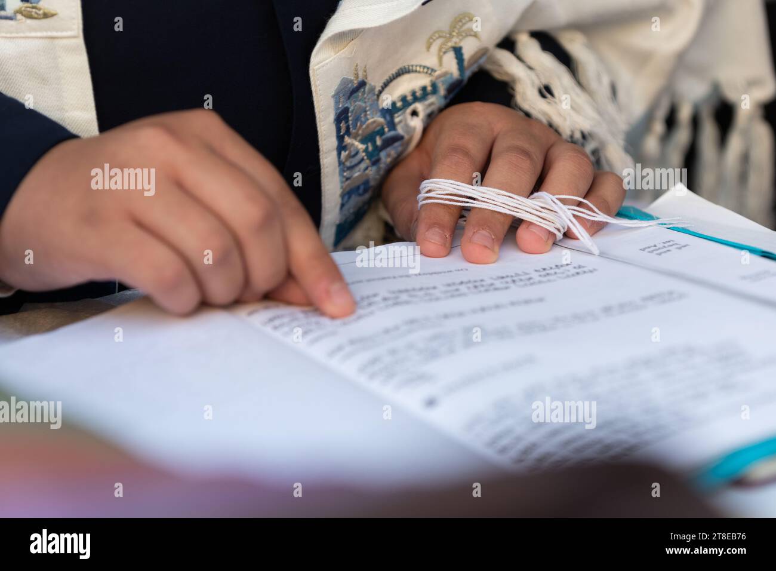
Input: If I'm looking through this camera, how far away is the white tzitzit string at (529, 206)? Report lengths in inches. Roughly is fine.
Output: Looks like 19 inches.
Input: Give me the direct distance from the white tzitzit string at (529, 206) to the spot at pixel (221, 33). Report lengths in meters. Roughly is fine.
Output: I get 0.17 meters.
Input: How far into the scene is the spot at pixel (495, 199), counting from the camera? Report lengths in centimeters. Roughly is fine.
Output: That's 48 centimeters.
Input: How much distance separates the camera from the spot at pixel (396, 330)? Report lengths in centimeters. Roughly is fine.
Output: Roughly 39 centimeters.
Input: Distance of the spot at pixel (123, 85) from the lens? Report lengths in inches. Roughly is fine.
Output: Maybe 20 inches.
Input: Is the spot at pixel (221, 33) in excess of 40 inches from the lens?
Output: No
